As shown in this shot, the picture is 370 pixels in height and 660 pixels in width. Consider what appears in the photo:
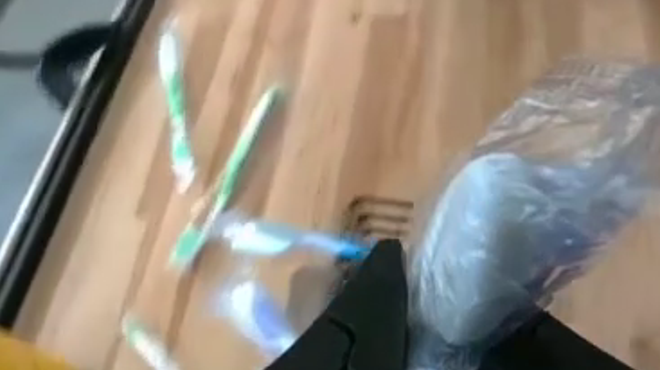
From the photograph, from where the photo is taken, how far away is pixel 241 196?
1.628 ft

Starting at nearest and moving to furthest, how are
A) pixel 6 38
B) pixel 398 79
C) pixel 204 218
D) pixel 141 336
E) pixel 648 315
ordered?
pixel 648 315
pixel 141 336
pixel 204 218
pixel 398 79
pixel 6 38

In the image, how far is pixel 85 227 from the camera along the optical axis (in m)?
0.509

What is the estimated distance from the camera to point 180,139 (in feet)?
1.739

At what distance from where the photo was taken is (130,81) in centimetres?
58.8

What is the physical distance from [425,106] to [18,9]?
207.7 cm

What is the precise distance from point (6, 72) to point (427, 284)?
2.182 m

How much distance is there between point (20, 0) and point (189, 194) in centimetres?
202.7

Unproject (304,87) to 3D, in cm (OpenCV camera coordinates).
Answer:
(-2.3, -9.2, 54.6)

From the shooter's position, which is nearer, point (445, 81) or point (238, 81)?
point (445, 81)

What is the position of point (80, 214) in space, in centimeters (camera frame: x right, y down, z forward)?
(-21.6, 2.6, 51.6)

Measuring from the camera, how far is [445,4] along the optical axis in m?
0.567

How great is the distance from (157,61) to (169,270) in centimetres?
23.3

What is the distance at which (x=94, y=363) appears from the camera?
445mm

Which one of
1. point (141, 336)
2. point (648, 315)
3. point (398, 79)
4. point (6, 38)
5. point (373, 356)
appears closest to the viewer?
point (373, 356)

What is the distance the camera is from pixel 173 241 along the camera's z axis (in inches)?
19.12

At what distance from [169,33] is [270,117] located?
0.538ft

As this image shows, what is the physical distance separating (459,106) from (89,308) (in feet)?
1.136

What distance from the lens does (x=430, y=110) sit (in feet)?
1.662

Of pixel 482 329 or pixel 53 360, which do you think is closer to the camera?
pixel 482 329

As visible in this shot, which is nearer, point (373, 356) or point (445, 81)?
point (373, 356)

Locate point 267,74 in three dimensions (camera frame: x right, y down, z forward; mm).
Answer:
(-60, -106, 563)

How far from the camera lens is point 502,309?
71 millimetres
